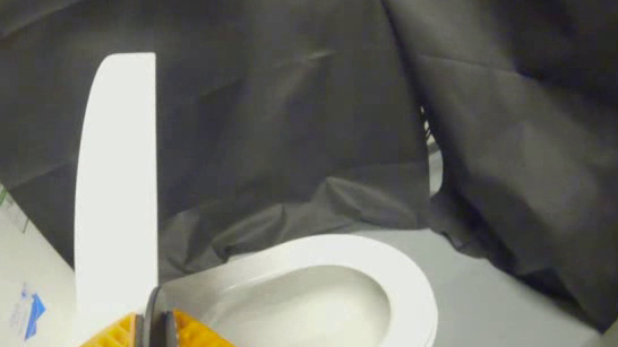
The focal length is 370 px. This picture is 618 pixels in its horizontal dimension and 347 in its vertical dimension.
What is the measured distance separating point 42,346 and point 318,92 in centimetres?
97.3

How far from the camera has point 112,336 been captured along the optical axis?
0.105 m

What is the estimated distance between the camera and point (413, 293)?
459 millimetres

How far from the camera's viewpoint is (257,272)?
511 mm

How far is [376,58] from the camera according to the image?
3.376 ft

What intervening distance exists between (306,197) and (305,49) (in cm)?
53.6

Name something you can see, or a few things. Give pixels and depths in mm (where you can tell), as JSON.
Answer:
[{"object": "open bowl", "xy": [316, 321], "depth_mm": 532}, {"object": "seat ring", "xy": [415, 315]}]

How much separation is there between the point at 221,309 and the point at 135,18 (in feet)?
2.504

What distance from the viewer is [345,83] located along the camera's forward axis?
3.449ft

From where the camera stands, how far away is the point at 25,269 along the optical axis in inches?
13.50

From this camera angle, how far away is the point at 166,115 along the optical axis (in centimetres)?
91.3

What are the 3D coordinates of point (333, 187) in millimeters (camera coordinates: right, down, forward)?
(84, 51, 1228)

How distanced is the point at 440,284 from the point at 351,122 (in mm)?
596

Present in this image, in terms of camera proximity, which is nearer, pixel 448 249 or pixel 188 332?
pixel 188 332

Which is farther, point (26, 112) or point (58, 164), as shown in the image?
point (58, 164)

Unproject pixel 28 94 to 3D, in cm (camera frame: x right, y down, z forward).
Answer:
(-65.4, -23.2, 66.7)

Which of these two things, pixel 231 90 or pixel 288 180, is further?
pixel 288 180

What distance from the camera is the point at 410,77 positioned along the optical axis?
1064 mm
